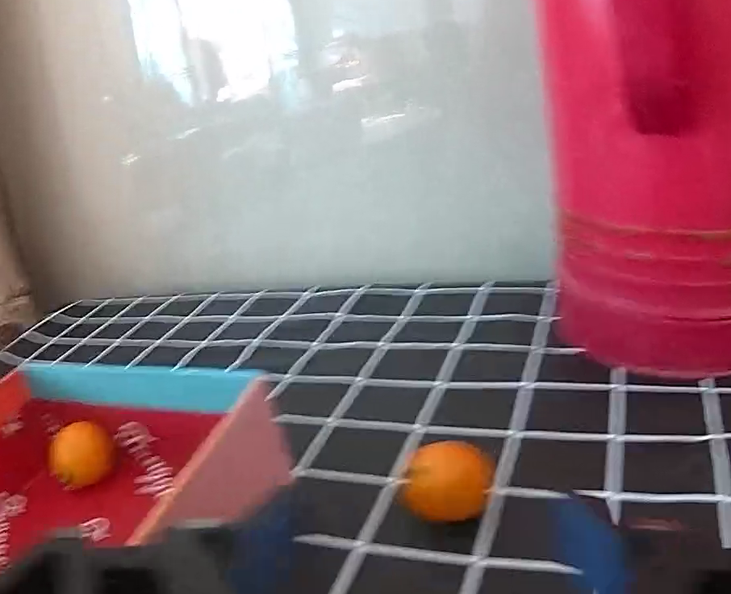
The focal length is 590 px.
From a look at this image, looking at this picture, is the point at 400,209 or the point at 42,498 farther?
the point at 400,209

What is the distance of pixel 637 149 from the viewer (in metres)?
0.251

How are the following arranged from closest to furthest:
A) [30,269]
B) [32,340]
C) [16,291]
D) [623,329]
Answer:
[623,329] → [32,340] → [16,291] → [30,269]

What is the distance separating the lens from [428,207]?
1.503 ft

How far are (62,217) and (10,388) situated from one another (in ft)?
1.232

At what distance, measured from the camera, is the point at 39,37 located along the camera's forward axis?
0.532 m

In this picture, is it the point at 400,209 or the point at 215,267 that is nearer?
the point at 400,209

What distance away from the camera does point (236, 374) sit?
0.244 m

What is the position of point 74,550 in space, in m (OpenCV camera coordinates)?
(-0.046, 0.037, 0.078)

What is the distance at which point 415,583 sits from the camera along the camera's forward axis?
0.196 metres

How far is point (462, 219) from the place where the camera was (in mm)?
452

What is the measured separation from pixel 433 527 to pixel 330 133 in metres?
0.333

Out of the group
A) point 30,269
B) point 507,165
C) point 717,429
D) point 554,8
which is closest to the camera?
point 717,429

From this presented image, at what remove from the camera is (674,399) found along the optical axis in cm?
25.9

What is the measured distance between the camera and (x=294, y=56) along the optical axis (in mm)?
451

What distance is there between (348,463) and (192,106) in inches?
14.49

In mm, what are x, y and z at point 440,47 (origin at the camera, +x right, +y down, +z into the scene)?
(51, -183, 408)

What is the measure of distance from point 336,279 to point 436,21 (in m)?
0.227

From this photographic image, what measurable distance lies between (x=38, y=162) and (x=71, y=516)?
47.8 centimetres

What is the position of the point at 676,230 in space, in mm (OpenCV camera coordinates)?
(146, -34, 256)

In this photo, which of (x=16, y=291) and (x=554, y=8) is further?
(x=16, y=291)

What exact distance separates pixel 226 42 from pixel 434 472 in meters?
0.402

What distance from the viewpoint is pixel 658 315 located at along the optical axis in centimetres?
27.4
